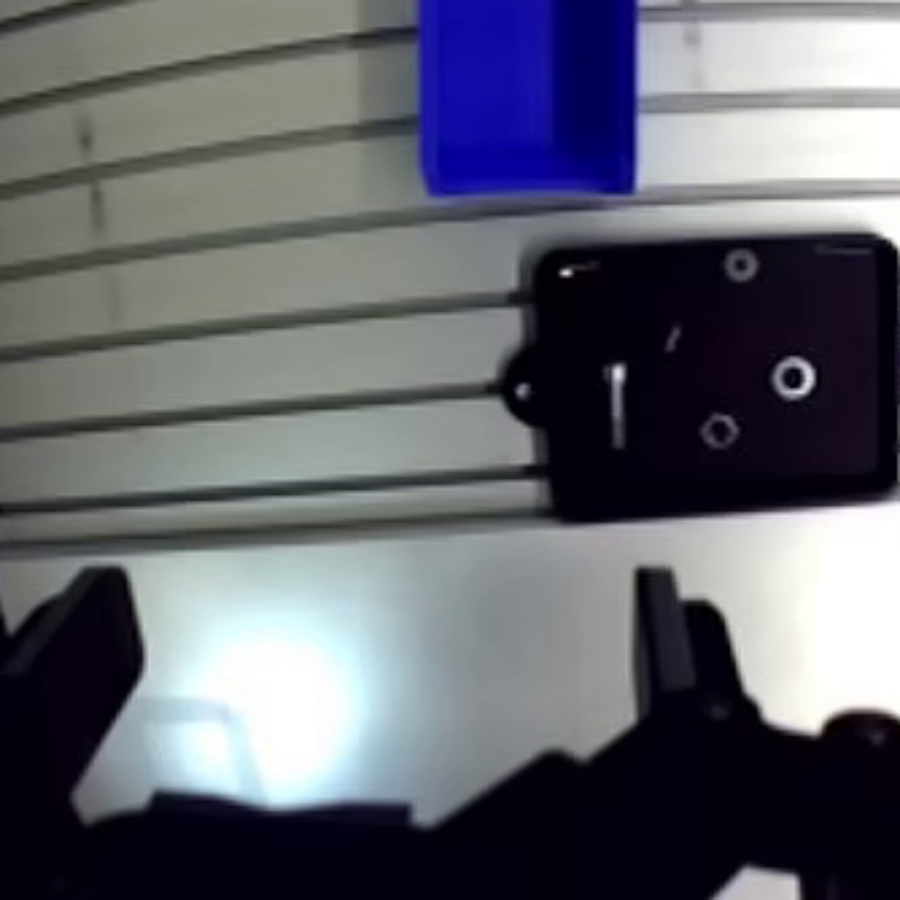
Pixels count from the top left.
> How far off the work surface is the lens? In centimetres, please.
The camera is at 56.0 centimeters.
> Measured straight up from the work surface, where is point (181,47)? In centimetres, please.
Its height is 0.0 centimeters.
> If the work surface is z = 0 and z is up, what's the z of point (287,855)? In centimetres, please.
Its height is 48.0 centimeters.
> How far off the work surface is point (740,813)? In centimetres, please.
It's 45.7 centimeters up.
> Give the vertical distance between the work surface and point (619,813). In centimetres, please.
It's 47.4 centimeters up.
